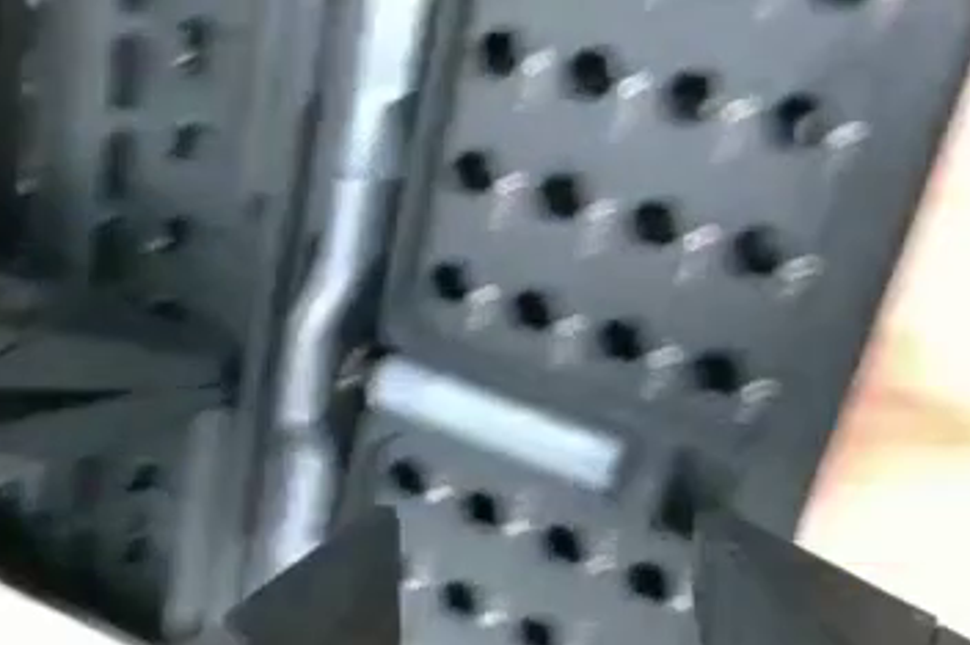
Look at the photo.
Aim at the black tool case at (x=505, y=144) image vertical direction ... up
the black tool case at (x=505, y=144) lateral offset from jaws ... 0.3 in to the left
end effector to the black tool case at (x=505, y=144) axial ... 2.1 in
